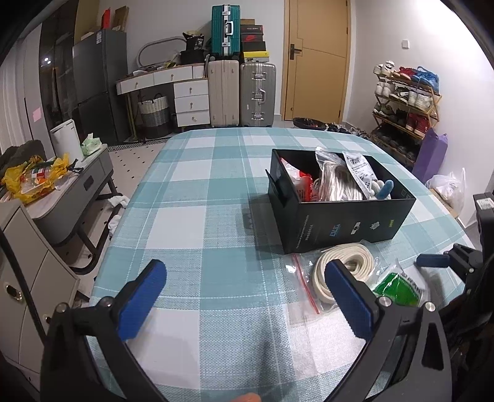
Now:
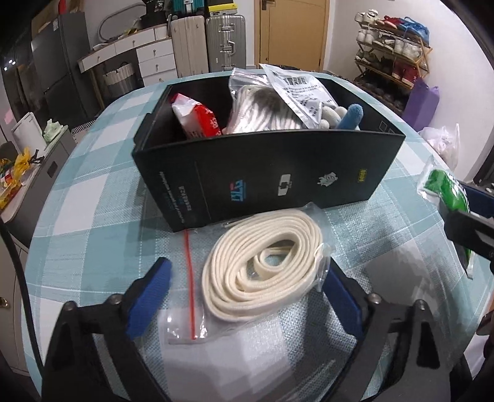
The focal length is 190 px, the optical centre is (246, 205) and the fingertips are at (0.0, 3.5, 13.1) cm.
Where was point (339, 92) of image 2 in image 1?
[377, 166]
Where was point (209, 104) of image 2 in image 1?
[303, 170]
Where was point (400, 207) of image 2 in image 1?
[412, 243]
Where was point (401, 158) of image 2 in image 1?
[413, 211]
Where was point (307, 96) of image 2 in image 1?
[361, 172]
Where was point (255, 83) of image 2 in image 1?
[332, 160]
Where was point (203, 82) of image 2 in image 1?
[296, 153]
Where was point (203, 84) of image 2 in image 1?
[296, 154]
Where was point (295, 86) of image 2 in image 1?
[355, 165]
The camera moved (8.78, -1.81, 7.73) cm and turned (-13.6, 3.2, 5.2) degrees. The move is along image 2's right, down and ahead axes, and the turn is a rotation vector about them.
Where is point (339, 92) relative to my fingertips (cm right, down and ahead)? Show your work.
Same point in image 1: (377, 166)
Lens distortion: too large to triangulate
Estimated depth ≈ 15.4 cm
Right of the camera ≈ 9.7 cm
Down from the camera ≈ -11.7 cm
Offset = (right, down, depth) - fingertips = (9.7, -11.7, 15.4) - (0.0, 3.5, 13.1) = (9.7, -15.2, 2.3) cm
If I closed now, would that point be between the fingertips? no
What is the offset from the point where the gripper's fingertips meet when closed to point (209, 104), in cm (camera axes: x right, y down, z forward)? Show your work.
Same point in image 1: (303, 170)
Lens distortion: too large to triangulate
Estimated depth ≈ 16.8 cm
Right of the camera ≈ -3.7 cm
Down from the camera ≈ -10.1 cm
Offset = (right, down, depth) - fingertips = (-3.7, -10.1, 16.8) - (0.0, 3.5, 13.1) = (-3.7, -13.6, 3.7) cm
If I closed now, would that point be between the fingertips? no
